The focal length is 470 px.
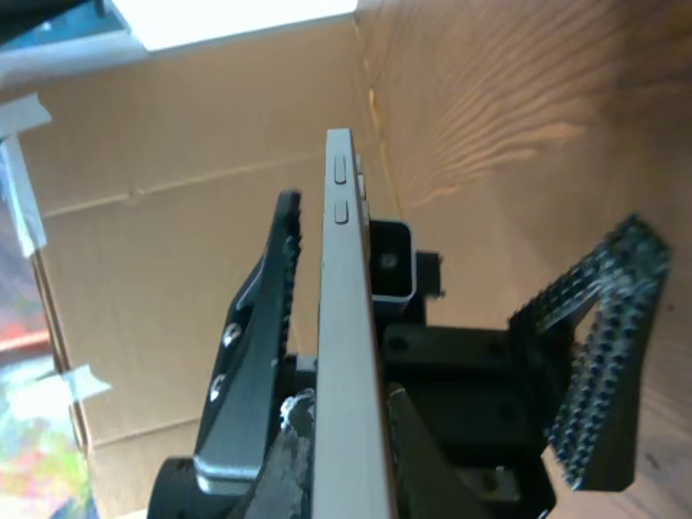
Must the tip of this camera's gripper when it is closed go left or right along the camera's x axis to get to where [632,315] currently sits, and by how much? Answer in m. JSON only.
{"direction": "right", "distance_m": 0.076}

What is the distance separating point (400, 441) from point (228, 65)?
0.781 metres

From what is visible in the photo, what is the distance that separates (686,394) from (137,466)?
764 millimetres

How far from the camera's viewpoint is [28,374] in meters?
0.729

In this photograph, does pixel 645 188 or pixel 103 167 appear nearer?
pixel 645 188

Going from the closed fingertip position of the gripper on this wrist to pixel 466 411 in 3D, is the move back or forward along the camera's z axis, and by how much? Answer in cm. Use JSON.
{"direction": "forward", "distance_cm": 7.4}

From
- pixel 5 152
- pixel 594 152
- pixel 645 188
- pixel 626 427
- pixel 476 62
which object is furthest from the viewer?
pixel 5 152

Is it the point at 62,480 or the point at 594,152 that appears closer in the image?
the point at 594,152

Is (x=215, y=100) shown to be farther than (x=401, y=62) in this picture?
Yes

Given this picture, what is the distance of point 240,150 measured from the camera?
753 millimetres

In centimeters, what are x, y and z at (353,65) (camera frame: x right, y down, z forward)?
(1.3, -32.0, 76.9)

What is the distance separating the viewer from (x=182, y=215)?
0.746 metres

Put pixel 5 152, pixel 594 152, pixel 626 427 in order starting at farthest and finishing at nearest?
pixel 5 152
pixel 594 152
pixel 626 427

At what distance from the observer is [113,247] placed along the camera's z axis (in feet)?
2.414

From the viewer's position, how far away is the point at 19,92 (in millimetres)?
718

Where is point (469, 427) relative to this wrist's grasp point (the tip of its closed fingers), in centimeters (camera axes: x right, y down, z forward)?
(4.6, 2.5, 7.1)

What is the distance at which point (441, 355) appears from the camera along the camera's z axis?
0.573ft

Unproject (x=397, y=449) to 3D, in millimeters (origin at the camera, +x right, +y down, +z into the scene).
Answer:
(8, 29, 73)

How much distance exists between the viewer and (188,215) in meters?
0.746

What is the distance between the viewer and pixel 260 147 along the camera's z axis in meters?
0.756

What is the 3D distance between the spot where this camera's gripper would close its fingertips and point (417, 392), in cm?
8.1

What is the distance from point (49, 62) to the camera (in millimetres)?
721

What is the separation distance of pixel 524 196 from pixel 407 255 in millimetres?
208

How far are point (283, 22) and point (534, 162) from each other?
0.562 metres

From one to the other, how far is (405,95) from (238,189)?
30.4 centimetres

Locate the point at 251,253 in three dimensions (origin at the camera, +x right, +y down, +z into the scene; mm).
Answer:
(-153, -11, 758)

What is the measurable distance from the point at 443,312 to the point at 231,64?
20.25 inches
